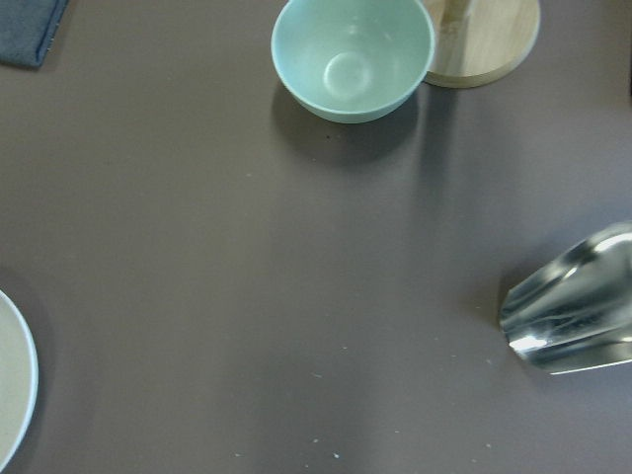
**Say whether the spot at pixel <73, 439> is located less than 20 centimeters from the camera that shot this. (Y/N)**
N

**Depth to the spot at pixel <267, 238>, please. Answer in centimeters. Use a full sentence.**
The estimated depth of the spot at pixel <267, 238> from the camera is 40.2 centimeters.

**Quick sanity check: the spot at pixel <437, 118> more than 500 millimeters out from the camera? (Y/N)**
N

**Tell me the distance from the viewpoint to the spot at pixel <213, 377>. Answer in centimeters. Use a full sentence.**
The estimated depth of the spot at pixel <213, 377> from the camera is 37.9 centimeters.

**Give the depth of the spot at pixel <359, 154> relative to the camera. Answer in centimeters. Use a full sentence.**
The z-distance from the camera to the spot at pixel <359, 154> is 41.3 centimeters.

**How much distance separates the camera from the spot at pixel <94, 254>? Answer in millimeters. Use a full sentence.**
The depth of the spot at pixel <94, 254> is 413 millimeters.

